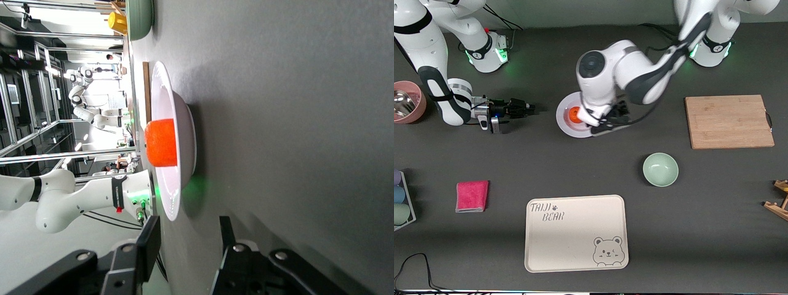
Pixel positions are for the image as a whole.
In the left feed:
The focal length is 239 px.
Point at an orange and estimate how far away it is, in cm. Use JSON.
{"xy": [161, 143], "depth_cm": 29.5}
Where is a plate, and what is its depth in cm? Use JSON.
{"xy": [179, 185], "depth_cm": 24.5}
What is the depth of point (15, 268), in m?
0.78
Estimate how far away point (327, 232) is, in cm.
11.1
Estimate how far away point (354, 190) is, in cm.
9.6
